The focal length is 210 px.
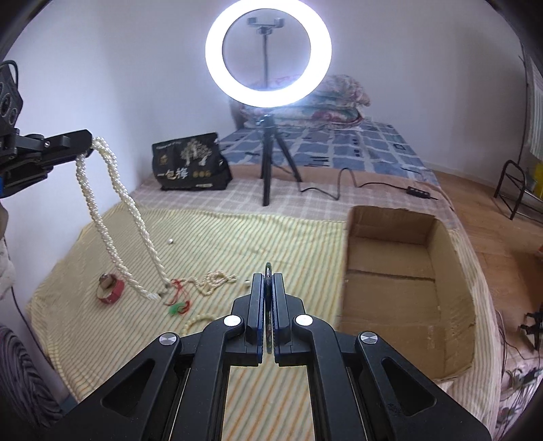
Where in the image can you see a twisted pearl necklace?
(99, 222)

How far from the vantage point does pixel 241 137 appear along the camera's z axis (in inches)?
40.64

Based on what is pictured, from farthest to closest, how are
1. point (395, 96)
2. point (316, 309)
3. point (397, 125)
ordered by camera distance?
point (397, 125), point (395, 96), point (316, 309)

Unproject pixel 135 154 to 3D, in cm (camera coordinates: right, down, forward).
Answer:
(-45.8, -24.7, 59.5)

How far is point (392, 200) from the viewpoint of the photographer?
0.420 meters

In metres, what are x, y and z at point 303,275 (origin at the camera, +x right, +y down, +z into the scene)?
(0.053, 0.073, 0.295)

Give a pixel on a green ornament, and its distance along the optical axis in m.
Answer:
[176,307], 0.266 m

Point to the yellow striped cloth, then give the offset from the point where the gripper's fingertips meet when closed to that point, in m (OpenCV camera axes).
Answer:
(237,237), offset (-0.055, -0.014, 0.247)

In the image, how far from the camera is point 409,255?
0.930 ft

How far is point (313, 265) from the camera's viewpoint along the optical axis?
1.017 feet

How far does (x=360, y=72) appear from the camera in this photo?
1.079 m

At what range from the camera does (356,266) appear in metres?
0.288

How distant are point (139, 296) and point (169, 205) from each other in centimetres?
27.5

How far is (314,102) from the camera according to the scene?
3.145 feet

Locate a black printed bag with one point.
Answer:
(190,163)

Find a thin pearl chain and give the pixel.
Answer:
(211, 279)

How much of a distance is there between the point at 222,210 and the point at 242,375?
0.343 metres

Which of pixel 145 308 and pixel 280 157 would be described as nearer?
pixel 145 308

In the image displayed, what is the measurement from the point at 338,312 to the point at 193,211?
36.8cm

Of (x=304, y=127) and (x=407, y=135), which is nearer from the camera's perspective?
(x=304, y=127)

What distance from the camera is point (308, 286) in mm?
280

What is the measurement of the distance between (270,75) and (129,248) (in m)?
0.464

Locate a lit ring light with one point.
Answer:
(268, 54)
